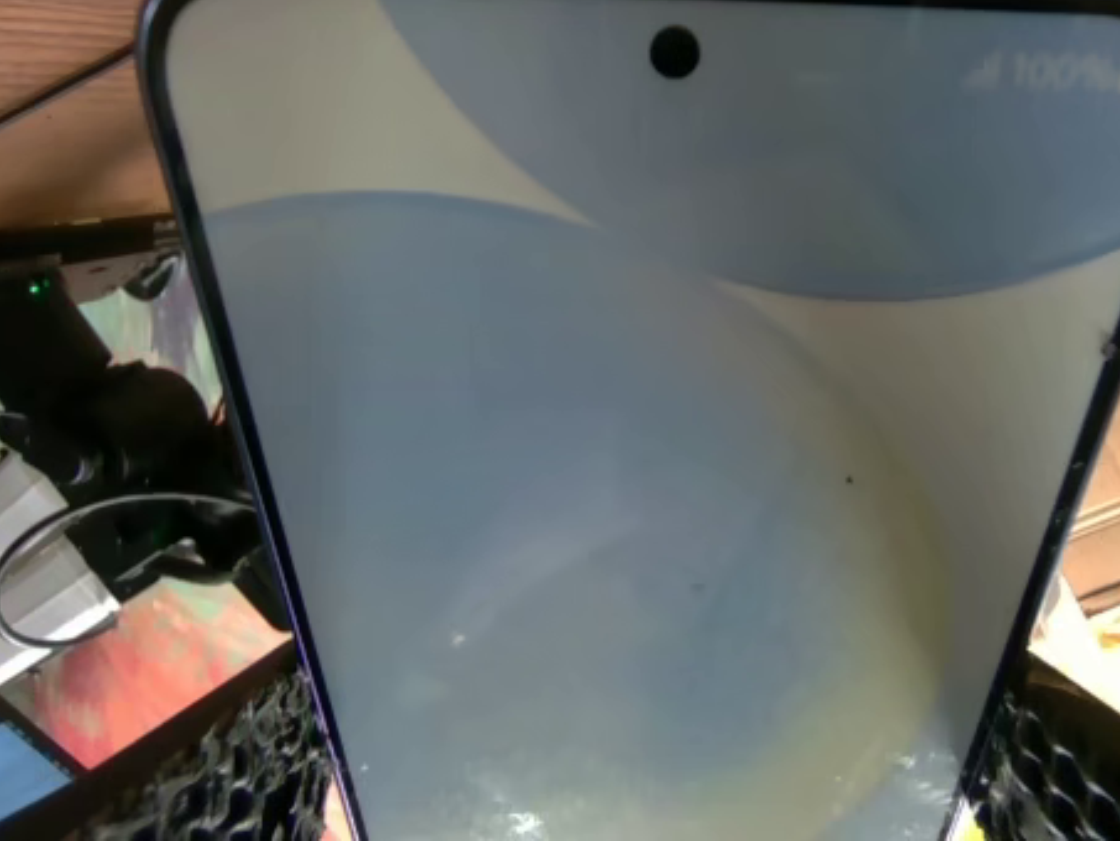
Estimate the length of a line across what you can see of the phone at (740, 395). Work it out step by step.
Real size: about 7.6 cm
Opposite edges: (233, 395), (1118, 395)
Size in the image = 1118 - 233 = 885 px
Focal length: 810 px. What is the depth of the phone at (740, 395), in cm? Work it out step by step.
Distance from the camera = focal length * real size / size in the image = 810 * 7.6 / 885 = 7.0 cm
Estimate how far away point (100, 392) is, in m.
0.455
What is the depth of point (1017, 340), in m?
0.065
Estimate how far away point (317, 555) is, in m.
0.078
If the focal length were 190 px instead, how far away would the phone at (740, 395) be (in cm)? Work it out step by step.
Distance from the camera = focal length * real size / size in the image = 190 * 7.6 / 885 = 1.6 cm
